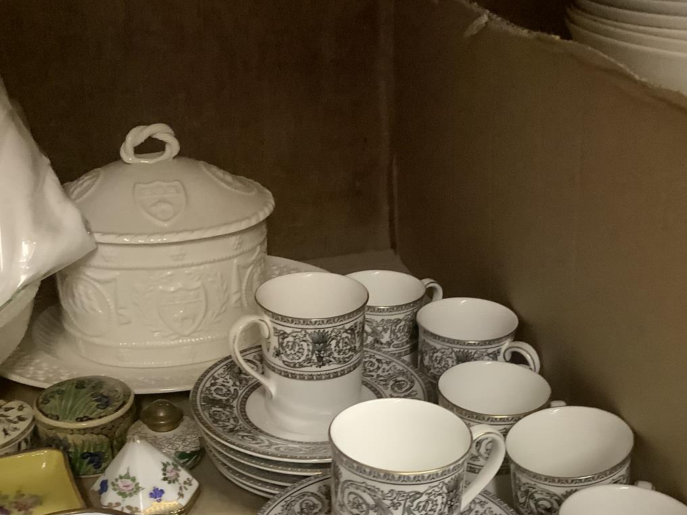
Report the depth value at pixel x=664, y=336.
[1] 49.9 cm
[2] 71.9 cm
2
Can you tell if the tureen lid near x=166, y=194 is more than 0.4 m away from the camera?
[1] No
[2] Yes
2
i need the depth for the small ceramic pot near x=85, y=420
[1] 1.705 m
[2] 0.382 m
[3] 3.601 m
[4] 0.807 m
4
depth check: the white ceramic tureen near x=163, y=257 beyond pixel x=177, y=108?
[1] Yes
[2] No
2
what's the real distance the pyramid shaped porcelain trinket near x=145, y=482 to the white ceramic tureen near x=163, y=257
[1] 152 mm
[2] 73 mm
1
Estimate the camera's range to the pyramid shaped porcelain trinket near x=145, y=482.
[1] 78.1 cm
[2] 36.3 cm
1
